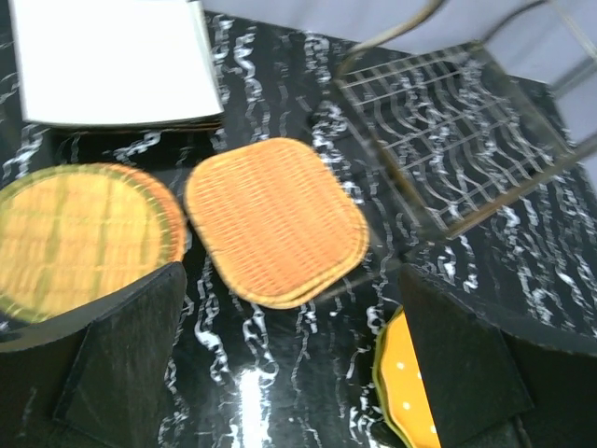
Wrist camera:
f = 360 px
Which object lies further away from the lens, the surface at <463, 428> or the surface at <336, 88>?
surface at <336, 88>
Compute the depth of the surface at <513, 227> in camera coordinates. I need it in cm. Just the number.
63.4
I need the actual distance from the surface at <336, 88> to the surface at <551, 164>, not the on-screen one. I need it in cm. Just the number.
46.9
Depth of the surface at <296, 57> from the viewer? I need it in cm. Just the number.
62.4
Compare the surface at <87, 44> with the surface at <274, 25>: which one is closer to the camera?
surface at <87, 44>
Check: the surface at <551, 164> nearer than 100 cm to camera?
Yep
